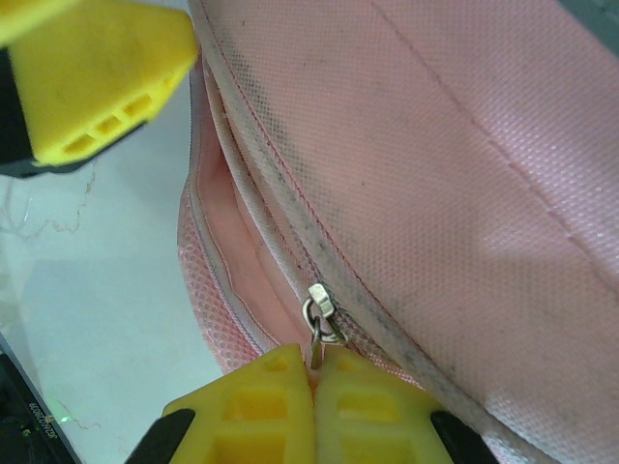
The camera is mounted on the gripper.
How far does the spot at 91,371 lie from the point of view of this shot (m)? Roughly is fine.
0.31 meters
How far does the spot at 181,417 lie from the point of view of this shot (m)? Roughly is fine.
0.06 meters
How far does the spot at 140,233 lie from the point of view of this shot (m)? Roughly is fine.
0.29 meters
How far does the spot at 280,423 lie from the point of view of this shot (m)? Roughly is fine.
0.06 meters
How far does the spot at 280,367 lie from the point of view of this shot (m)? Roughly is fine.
0.08 meters
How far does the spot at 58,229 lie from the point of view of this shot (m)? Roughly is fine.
0.35 meters
